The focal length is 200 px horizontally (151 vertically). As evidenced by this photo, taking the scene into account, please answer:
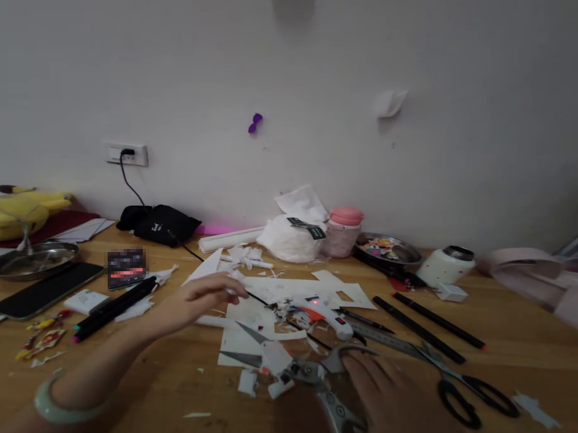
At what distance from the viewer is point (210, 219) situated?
0.604 metres

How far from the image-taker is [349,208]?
544mm

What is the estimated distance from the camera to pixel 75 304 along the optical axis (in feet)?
0.885

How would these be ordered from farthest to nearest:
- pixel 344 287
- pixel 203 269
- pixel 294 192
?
pixel 294 192 → pixel 344 287 → pixel 203 269

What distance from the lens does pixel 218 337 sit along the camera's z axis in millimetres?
295

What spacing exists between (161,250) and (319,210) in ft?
1.524

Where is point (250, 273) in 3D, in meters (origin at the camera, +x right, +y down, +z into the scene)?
(-0.091, 0.177, 0.462)

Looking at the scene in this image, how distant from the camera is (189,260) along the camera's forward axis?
46.8 centimetres

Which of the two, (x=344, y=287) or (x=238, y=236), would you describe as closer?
(x=344, y=287)

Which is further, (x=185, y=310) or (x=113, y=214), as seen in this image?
(x=113, y=214)

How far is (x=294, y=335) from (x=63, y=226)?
71.2 centimetres

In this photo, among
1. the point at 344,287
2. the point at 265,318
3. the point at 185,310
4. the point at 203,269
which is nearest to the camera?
the point at 185,310

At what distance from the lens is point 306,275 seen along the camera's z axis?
492 mm

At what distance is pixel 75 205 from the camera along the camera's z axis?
527 millimetres

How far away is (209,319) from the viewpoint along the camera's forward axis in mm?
325

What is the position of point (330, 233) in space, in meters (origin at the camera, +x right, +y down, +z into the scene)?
(0.102, 0.057, 0.540)

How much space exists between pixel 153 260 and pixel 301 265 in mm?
366

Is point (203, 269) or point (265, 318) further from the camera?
point (203, 269)

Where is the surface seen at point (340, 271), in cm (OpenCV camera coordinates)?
(12.7, 18.5, 54.3)

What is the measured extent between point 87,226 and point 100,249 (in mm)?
170

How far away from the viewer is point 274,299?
39.9cm

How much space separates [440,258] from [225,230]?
55.7 cm

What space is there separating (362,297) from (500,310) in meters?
0.307
